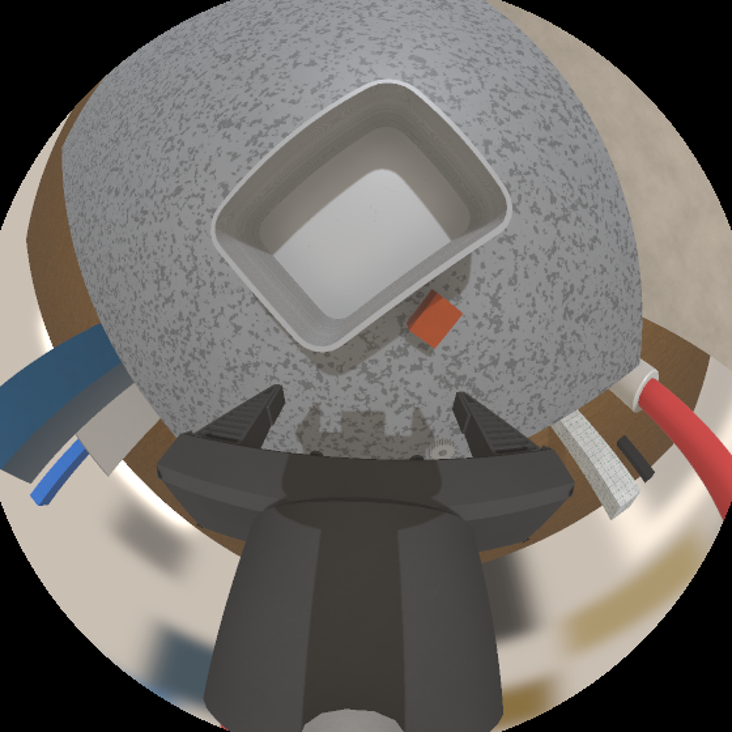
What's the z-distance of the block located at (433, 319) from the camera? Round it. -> Approx. 8in
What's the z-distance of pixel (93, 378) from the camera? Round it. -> Approx. 18in
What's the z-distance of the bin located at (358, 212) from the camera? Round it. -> Approx. 7in
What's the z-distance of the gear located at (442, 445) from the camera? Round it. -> Approx. 11in
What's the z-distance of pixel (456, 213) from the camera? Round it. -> Approx. 7in
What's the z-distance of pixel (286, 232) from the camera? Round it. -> Approx. 7in
